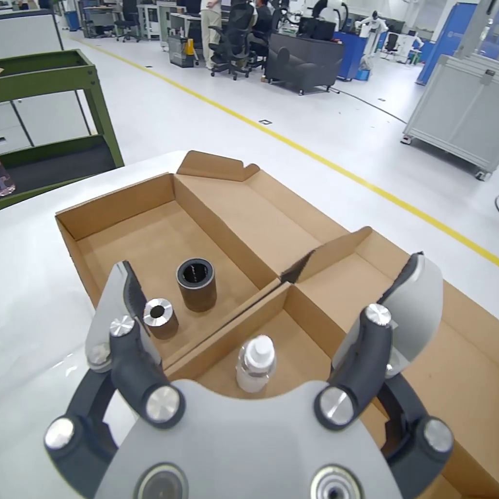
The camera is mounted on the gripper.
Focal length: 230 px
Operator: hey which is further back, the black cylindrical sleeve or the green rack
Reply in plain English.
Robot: Of the black cylindrical sleeve and the green rack, the one farther from the camera is the green rack.
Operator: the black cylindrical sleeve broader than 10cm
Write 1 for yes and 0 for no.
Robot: 0
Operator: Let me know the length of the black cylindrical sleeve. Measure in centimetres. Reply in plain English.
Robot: From one end to the other, the black cylindrical sleeve is roughly 8.1cm.
